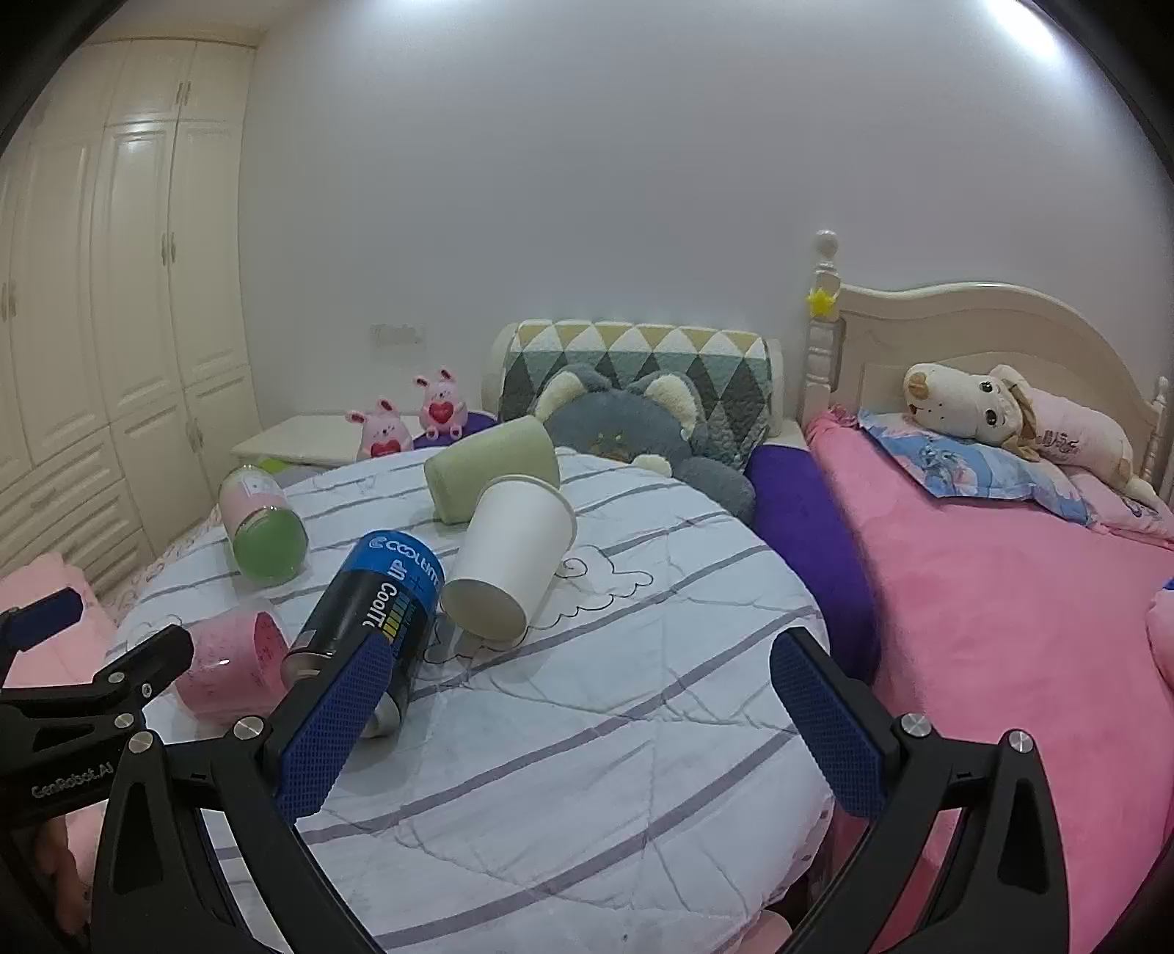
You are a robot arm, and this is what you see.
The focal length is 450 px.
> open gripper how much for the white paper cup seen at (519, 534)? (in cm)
5.6
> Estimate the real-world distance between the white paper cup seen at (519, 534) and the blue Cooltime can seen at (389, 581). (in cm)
7.9
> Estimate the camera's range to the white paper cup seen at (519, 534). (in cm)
25.8
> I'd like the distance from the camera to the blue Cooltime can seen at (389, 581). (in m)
0.220
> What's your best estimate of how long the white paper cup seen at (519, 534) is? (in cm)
10.4
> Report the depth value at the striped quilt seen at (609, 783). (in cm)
17.0
